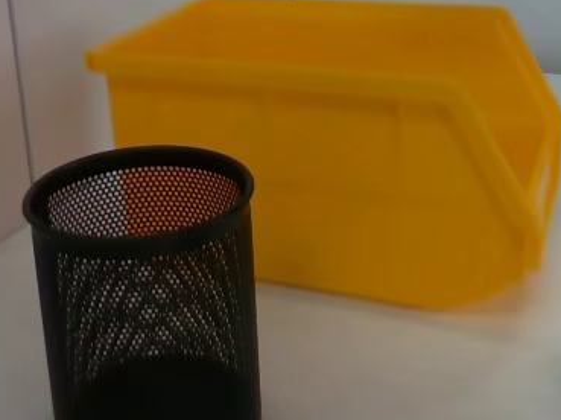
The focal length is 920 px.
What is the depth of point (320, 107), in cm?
41.4
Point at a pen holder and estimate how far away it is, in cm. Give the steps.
Location: (145, 297)
Edges: (42, 307), (254, 299)
Size in the image = √((254 - 42)² + (307 - 299)²) = 212 px
Real size ≈ 7.6 cm
Distance = focal length × real size / size in the image = 920 × 7.6 / 212 = 33.0 cm
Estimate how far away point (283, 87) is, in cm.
41.6
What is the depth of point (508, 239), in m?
0.404
